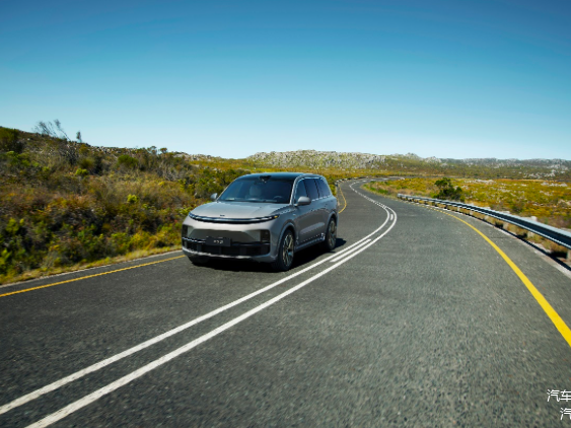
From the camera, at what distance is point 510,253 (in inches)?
423

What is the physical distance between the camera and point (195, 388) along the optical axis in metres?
3.22

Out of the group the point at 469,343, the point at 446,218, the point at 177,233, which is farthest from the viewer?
the point at 446,218

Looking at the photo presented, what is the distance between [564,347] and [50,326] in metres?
5.57

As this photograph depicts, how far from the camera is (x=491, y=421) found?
111 inches

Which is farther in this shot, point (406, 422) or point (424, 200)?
point (424, 200)

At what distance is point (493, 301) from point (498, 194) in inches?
2723

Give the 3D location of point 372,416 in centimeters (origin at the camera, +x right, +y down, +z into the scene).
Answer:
(61, 141, 286)

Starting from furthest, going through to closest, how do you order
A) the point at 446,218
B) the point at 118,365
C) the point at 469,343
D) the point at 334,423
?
the point at 446,218 > the point at 469,343 > the point at 118,365 > the point at 334,423

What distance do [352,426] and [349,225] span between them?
14949 mm

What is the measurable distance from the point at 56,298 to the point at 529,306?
21.8ft

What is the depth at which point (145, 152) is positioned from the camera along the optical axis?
85.3ft

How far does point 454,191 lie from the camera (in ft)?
166

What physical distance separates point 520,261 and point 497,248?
1.92 meters

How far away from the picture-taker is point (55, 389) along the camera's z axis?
318cm

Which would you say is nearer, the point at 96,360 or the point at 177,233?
the point at 96,360

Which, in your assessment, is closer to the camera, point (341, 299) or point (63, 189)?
point (341, 299)

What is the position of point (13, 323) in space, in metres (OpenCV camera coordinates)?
(-3.11, 1.25, 4.74)

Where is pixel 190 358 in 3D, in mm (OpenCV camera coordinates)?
(-878, 1333, 3796)

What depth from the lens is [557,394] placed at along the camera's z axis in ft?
10.6

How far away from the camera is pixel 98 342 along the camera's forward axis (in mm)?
4179

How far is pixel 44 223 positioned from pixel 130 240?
189 cm

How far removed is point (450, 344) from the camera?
425 centimetres
